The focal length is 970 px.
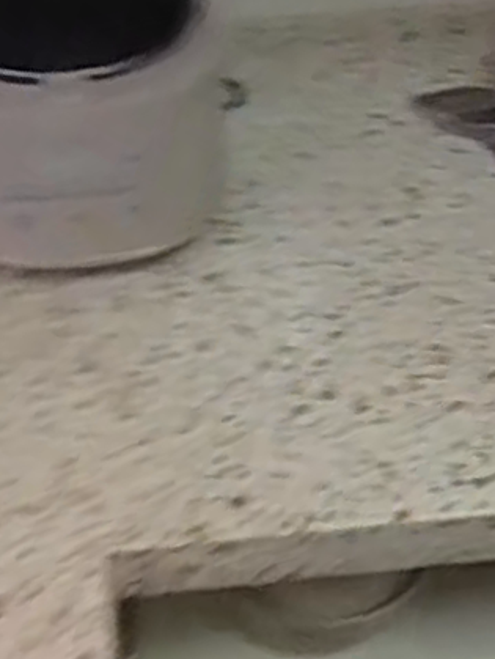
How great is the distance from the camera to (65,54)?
2.791 ft

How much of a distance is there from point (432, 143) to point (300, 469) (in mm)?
397

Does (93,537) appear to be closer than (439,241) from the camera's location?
Yes

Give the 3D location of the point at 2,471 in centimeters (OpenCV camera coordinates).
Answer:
(-15.5, 8.9, 61.8)

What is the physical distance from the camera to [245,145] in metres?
0.856

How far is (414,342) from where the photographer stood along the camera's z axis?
70.8cm

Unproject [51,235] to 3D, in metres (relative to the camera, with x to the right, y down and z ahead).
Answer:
(-0.145, -0.069, 0.707)

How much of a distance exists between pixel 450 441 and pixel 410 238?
20.8 cm

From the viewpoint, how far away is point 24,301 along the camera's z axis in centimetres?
72.0

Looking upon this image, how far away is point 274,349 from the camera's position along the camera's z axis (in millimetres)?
705

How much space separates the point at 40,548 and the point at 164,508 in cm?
7.6

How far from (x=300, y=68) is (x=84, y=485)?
1.786 feet

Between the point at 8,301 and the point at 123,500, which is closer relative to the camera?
the point at 123,500

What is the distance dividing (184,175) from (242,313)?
121 millimetres

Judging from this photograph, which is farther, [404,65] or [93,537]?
[404,65]

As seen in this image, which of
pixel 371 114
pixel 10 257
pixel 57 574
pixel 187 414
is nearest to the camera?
pixel 57 574

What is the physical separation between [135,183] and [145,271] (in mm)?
90

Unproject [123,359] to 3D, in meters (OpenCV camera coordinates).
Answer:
(-0.088, 0.021, 0.693)

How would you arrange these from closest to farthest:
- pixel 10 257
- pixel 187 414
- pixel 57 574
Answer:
pixel 57 574 → pixel 187 414 → pixel 10 257

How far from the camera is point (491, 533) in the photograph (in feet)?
2.019

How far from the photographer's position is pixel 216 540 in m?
0.590

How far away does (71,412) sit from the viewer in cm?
65.8

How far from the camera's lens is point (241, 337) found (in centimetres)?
71.1
